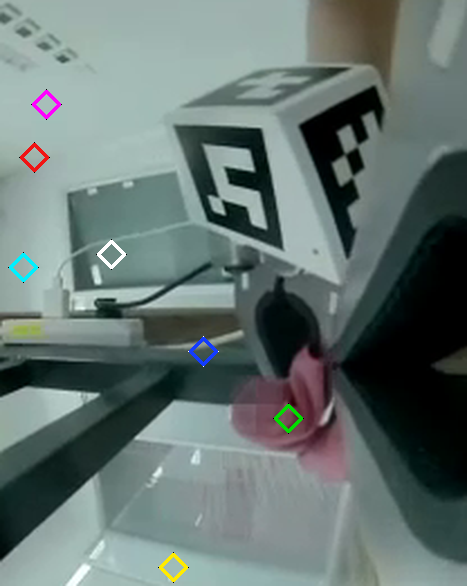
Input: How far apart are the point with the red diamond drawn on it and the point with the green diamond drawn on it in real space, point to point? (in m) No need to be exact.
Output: About 3.0 m apart.
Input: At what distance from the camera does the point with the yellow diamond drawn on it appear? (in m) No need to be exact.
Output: It's about 2.4 m away.
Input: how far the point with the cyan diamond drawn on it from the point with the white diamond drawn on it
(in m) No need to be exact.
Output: About 0.9 m apart.
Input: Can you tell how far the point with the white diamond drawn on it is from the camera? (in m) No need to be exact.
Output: The depth is 2.6 m.
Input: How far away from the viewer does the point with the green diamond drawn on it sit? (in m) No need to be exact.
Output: Depth: 0.2 m.
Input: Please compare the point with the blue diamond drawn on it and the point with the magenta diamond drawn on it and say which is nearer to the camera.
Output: The point with the blue diamond drawn on it, I think.
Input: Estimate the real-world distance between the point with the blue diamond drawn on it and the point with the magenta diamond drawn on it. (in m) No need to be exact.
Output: It comes to 2.1 m.
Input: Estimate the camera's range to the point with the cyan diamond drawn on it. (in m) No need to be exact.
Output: Roughly 2.7 m.
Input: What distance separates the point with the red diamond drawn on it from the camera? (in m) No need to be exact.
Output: It's about 2.4 m away.
